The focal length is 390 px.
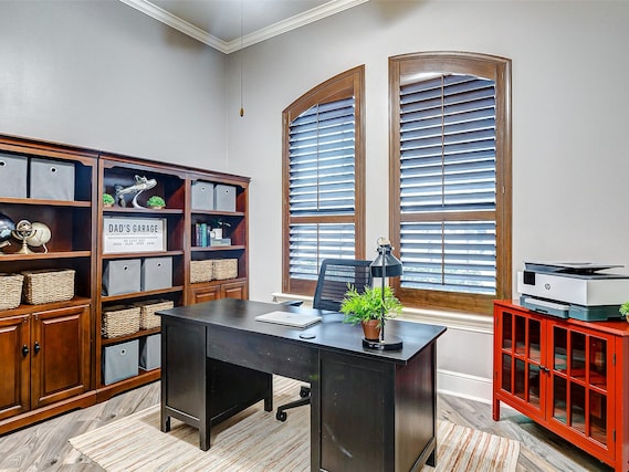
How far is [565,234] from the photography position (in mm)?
2651

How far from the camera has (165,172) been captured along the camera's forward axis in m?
3.28

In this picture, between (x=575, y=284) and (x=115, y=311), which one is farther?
(x=115, y=311)

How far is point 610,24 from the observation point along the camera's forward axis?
2515 millimetres

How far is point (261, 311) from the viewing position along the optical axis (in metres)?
2.53

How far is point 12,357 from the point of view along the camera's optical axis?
2360 millimetres

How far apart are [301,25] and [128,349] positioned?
3347 millimetres

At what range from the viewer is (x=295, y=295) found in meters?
3.86

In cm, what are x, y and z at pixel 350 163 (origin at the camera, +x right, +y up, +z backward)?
(33, 66, -355)

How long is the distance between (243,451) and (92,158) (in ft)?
7.32

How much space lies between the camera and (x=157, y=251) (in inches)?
132

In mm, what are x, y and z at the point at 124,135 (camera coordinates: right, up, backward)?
(-1705, 901, -3444)

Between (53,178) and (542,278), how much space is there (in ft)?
10.4

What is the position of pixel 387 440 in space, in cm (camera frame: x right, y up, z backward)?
(30, -86, -165)

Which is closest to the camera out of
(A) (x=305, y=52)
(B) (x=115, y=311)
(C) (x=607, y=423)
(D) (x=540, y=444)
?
(C) (x=607, y=423)

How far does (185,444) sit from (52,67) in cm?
288

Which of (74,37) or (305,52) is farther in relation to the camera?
(305,52)

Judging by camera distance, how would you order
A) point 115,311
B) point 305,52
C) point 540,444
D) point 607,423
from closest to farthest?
point 607,423, point 540,444, point 115,311, point 305,52

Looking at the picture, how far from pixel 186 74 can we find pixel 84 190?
70.7 inches

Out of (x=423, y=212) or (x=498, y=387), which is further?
(x=423, y=212)

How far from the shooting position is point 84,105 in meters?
3.14

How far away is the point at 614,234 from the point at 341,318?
5.79 feet

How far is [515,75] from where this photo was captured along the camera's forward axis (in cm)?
283
